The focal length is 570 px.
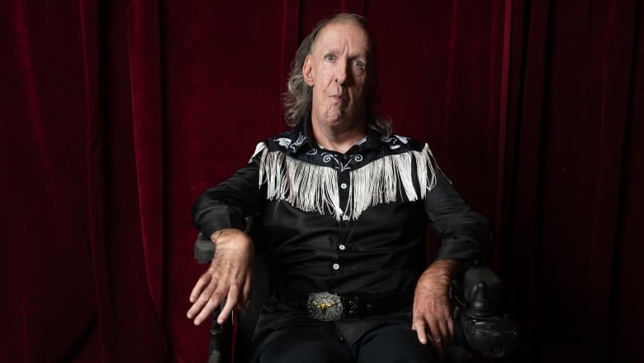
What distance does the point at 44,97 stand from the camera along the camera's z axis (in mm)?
2172

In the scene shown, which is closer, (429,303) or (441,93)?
(429,303)

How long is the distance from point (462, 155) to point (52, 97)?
5.43ft

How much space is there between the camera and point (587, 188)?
2.41 metres

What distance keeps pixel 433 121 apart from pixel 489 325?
1232 mm

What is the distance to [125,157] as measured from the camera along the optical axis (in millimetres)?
2264

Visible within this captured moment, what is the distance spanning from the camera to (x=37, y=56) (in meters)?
2.15

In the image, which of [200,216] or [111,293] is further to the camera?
[111,293]

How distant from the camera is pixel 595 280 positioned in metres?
2.43

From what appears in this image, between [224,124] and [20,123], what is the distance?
77 centimetres

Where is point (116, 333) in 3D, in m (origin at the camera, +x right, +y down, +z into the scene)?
(-0.84, 0.62, 2.31)

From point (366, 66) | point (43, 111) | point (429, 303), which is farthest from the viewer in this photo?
point (43, 111)

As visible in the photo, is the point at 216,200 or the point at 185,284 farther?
the point at 185,284

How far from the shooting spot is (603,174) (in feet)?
7.82

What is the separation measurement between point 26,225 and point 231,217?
3.81 ft

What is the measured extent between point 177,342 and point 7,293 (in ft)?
2.27

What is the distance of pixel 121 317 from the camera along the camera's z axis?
7.63 ft

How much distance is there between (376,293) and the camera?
1.60 meters

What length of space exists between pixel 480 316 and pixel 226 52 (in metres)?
1.49

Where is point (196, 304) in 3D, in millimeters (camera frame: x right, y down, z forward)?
(-276, 271, 1254)

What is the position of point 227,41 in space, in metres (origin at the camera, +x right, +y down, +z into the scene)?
(-0.38, -0.56, 2.29)

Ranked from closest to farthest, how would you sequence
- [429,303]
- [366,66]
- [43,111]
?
[429,303] < [366,66] < [43,111]

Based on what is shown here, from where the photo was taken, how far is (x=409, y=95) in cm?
235
